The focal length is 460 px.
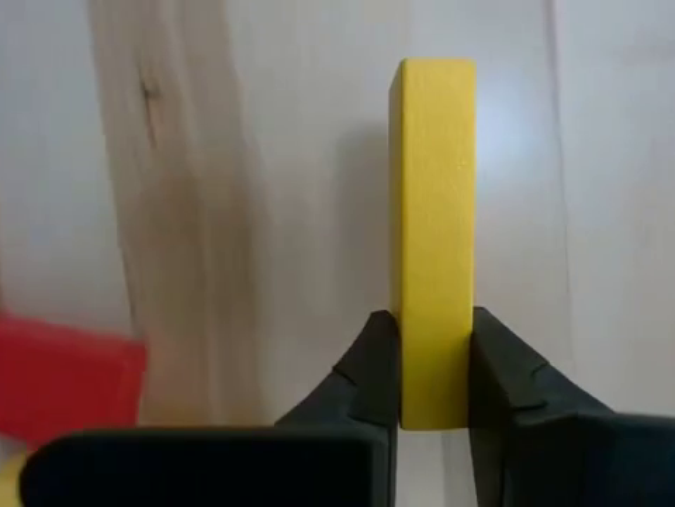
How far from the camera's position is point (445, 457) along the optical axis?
142 mm

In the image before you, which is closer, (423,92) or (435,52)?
(423,92)

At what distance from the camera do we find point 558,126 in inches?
5.19

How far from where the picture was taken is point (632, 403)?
0.139 metres

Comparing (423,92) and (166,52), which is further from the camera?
(166,52)

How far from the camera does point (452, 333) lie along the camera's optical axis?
8.8 cm

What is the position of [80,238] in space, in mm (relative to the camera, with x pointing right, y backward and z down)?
(-74, -137, -4)

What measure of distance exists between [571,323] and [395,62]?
96 millimetres

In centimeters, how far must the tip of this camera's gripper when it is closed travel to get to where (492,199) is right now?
5.2

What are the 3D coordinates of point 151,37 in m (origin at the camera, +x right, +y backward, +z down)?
(-0.052, -0.132, -0.061)

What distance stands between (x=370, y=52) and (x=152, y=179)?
7.3 cm

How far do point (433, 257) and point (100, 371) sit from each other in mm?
97

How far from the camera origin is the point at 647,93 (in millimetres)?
130

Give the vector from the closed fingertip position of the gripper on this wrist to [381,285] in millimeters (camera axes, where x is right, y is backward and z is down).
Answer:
(-5, -29, -10)

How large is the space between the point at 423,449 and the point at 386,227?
71mm

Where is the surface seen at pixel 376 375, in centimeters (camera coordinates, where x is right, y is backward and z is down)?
(0.6, -7.3, 2.0)

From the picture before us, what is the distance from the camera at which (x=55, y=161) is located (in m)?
0.135

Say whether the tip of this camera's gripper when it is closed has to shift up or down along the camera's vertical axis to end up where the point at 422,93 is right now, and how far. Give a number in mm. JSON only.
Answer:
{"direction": "up", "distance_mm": 49}

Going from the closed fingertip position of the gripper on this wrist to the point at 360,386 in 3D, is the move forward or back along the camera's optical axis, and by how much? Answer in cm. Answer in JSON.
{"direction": "back", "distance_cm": 3.9}

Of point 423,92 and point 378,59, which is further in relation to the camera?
point 378,59

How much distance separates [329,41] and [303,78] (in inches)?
0.51

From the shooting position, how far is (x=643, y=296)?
0.446 ft

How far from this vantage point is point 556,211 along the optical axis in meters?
0.134

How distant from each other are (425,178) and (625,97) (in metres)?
0.089

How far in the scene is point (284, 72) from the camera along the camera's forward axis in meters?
0.132
